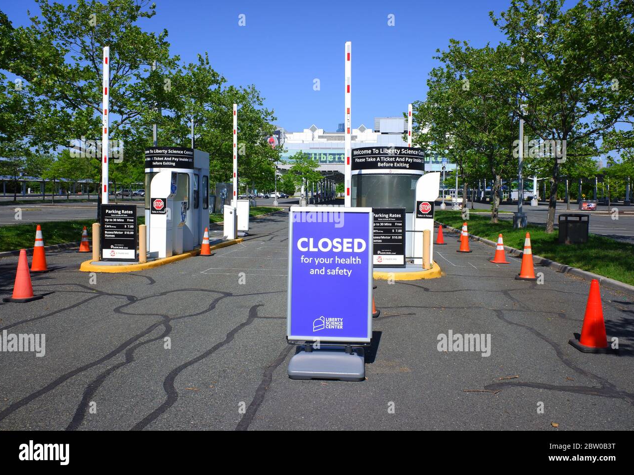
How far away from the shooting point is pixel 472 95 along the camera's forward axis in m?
24.5

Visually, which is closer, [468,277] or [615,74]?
[468,277]

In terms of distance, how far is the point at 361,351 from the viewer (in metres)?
5.83

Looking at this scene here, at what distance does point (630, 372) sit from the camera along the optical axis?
5678mm

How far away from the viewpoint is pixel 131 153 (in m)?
23.0

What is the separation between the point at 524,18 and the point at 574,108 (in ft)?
13.9

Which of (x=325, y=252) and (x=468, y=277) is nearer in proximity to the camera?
(x=325, y=252)

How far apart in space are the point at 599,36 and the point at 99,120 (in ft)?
57.5

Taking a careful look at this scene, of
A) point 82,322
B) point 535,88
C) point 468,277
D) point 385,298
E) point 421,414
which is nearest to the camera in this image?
point 421,414

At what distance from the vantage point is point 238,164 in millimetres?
37409

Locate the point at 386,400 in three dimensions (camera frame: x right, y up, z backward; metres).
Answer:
(0.63, -1.47, -4.83)

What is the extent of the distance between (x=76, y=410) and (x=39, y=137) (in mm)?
17941

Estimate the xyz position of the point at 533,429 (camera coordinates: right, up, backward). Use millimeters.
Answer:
(1720, -1525, -4245)

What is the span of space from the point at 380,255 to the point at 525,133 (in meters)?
16.4

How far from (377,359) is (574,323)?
11.9 feet

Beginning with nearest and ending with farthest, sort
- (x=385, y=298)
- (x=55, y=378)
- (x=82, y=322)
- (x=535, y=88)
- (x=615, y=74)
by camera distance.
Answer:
1. (x=55, y=378)
2. (x=82, y=322)
3. (x=385, y=298)
4. (x=615, y=74)
5. (x=535, y=88)

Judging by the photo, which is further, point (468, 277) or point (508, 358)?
point (468, 277)

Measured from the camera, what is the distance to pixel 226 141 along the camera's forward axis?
32534mm

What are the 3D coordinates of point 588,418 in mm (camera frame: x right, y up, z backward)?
(2275, -1516, -4476)

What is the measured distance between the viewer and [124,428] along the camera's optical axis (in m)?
4.18

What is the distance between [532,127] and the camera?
844 inches

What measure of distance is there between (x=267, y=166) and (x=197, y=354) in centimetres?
4274
